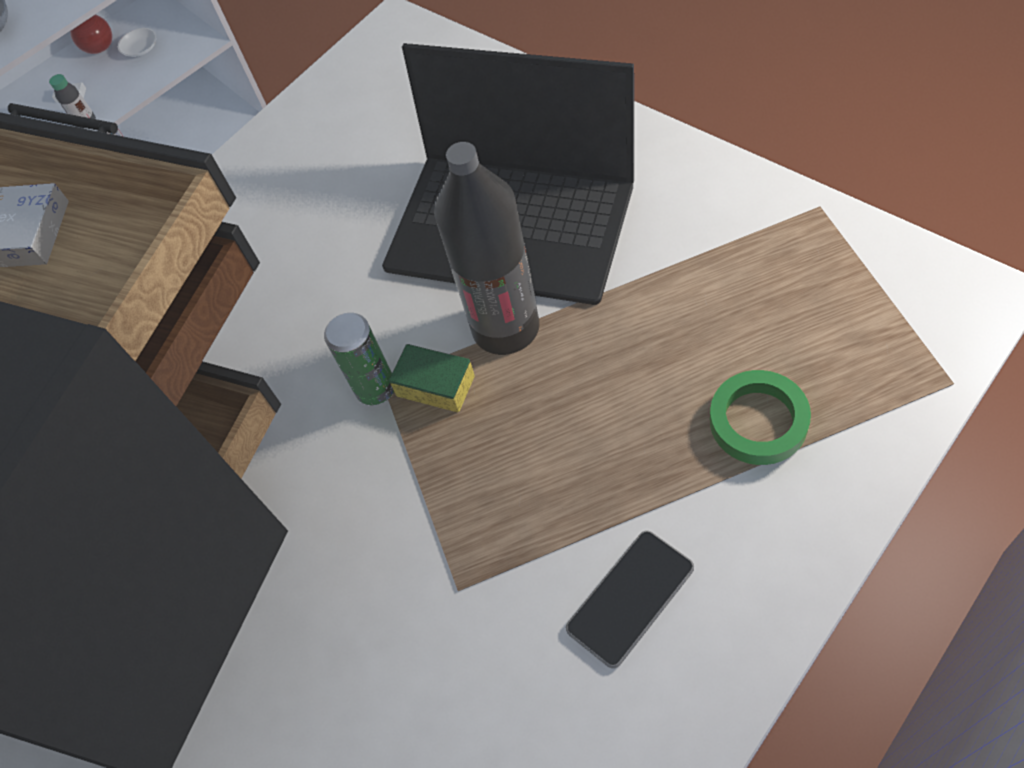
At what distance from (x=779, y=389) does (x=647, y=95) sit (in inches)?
56.89

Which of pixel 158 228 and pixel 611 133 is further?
pixel 611 133

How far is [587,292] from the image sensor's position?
47.97 inches

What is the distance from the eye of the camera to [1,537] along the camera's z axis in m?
0.706

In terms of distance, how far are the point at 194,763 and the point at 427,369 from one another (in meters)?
0.498

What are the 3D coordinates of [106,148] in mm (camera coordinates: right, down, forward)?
(-381, -221, 903)

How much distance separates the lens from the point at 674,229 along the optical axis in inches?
49.93

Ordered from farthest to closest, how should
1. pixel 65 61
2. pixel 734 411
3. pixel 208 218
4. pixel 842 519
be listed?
pixel 65 61
pixel 734 411
pixel 842 519
pixel 208 218

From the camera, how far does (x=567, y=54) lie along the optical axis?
2.469m

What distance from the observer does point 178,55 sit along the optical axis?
1985 millimetres

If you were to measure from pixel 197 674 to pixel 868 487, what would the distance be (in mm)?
747

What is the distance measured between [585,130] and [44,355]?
2.443 ft

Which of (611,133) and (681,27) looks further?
(681,27)

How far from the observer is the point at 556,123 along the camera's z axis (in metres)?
1.255

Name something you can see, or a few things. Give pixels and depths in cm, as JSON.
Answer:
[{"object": "laptop", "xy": [534, 148], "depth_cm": 130.0}, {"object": "sponge", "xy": [432, 377], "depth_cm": 115.3}]

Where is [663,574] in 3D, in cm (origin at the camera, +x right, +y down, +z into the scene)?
(16.2, 20.4, 102.9)

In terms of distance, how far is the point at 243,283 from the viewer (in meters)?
0.969

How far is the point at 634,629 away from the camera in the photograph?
100.3 centimetres
